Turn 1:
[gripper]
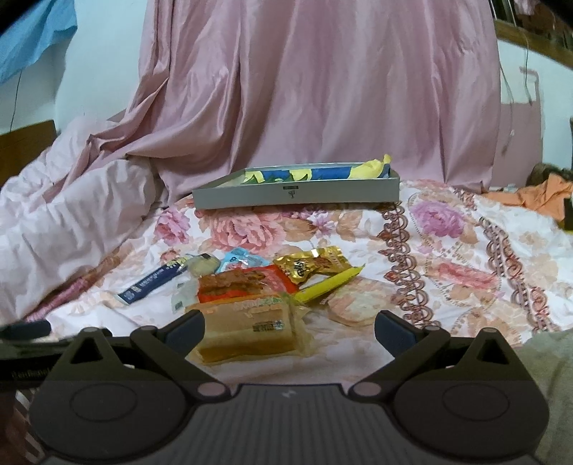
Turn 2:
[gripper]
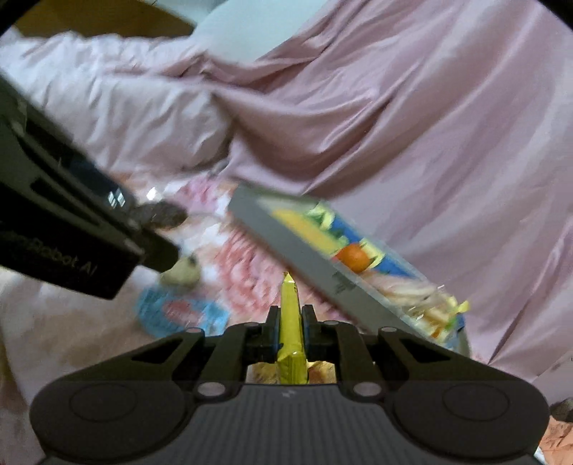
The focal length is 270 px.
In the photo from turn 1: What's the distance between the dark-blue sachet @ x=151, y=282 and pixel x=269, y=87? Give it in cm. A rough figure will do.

60 cm

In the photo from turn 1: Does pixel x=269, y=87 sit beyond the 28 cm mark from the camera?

Yes

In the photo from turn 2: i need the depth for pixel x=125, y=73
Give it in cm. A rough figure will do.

39 cm

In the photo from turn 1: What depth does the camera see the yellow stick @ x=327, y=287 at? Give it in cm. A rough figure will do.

30 cm

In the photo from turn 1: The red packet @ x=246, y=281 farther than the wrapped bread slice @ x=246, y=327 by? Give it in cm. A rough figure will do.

10 cm

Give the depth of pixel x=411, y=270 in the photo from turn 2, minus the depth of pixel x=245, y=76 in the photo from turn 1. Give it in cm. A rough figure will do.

-10 cm

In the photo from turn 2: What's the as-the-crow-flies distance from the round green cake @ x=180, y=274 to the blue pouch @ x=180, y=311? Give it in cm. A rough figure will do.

5 cm

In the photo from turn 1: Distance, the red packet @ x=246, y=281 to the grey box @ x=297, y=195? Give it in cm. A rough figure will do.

16 cm

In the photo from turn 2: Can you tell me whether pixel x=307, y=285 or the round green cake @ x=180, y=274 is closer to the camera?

The round green cake @ x=180, y=274

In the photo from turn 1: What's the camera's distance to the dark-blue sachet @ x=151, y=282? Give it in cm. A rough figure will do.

37 cm

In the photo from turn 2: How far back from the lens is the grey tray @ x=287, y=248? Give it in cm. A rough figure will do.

29 cm

